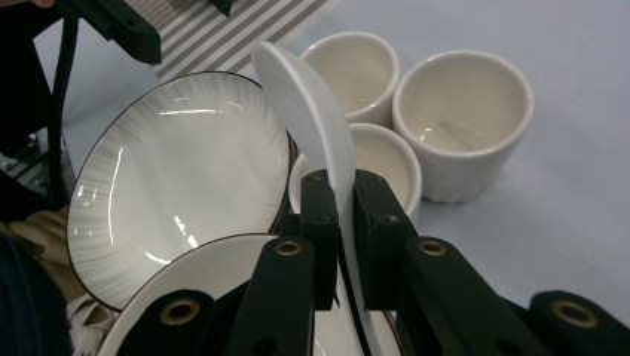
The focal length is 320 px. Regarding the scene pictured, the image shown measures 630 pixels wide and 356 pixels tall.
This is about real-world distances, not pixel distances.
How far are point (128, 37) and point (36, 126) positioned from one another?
62.69 inches

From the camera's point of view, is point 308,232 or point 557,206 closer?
point 308,232

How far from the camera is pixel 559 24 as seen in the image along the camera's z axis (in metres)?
0.232

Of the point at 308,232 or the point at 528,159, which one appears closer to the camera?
the point at 308,232

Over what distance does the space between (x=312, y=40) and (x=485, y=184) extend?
7.72 inches

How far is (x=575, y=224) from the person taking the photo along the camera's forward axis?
0.592 feet

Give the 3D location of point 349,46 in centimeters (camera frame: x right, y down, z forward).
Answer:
(2.2, -8.0, 19.7)

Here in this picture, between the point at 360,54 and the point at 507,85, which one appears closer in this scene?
the point at 507,85

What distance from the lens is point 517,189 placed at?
196mm

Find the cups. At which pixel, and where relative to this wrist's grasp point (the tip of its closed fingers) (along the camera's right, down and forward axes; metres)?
(461,111), offset (0.082, -0.047, 0.086)

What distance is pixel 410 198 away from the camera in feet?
0.473

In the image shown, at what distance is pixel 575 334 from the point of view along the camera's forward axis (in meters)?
0.050

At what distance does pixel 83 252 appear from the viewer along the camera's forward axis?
231 mm

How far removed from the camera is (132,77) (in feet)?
1.153

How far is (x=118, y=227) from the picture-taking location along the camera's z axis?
250 millimetres

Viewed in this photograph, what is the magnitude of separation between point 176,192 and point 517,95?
0.784 feet

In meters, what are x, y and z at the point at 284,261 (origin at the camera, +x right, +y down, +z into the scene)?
(-0.006, 0.017, 0.065)

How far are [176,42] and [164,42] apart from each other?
1.8cm
